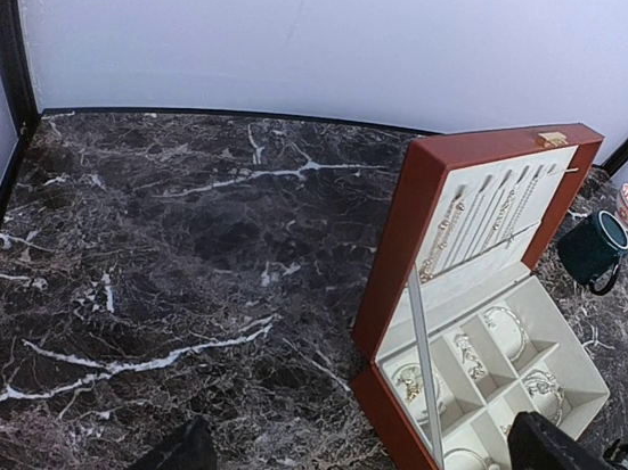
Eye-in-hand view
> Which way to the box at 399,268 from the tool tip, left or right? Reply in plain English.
To line up with the box at 399,268, the gripper must shift right.
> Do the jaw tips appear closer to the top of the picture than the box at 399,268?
No.
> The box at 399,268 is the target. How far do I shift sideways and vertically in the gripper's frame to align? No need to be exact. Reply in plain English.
The sideways and vertical offset from the gripper's axis to the box at 399,268 is 23mm right and 24mm down.
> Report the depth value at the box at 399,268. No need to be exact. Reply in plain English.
The depth of the box at 399,268 is 230mm.
